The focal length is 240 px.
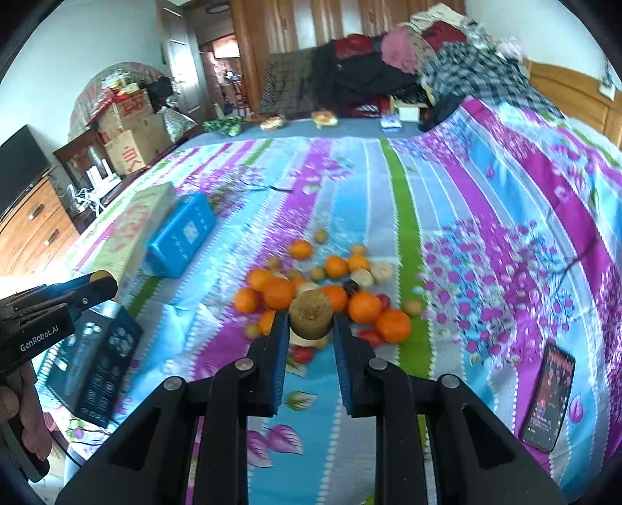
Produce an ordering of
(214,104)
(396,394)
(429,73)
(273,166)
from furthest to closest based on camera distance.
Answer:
1. (214,104)
2. (429,73)
3. (273,166)
4. (396,394)

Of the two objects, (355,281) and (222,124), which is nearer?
(355,281)

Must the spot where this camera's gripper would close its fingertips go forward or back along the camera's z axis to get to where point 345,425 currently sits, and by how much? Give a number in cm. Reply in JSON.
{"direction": "forward", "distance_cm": 8.3}

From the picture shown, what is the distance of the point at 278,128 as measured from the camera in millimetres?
991

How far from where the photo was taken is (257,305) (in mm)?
332

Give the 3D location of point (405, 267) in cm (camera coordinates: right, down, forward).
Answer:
(15.3, 1.5, 36.5)

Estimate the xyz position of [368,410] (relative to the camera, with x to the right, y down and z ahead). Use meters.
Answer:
(0.018, 0.048, 0.064)

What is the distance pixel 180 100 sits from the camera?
1.638 metres

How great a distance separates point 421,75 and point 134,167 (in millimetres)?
1959

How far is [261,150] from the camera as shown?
808 mm

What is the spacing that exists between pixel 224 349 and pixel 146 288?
22.0 cm

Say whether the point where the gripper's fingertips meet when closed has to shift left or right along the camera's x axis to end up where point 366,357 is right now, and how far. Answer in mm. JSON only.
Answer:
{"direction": "right", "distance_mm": 20}

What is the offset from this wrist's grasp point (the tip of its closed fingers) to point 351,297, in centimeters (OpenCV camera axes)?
(5.0, 1.3, 16.7)

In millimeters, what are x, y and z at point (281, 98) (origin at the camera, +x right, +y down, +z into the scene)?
(-229, -1261, 1564)

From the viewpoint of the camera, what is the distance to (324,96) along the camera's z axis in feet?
4.261

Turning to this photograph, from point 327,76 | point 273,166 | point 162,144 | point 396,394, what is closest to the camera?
point 396,394

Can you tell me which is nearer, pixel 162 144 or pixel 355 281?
pixel 355 281

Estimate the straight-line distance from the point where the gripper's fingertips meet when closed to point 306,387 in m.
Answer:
0.167

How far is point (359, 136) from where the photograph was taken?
83.8 centimetres

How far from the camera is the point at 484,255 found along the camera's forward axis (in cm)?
35.5

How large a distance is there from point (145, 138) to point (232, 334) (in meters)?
1.746

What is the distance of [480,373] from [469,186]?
500mm

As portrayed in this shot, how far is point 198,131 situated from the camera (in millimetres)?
1979

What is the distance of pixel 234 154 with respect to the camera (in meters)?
0.822

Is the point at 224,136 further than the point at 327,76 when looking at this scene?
No

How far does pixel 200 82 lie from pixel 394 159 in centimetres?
258.2

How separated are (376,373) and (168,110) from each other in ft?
7.445
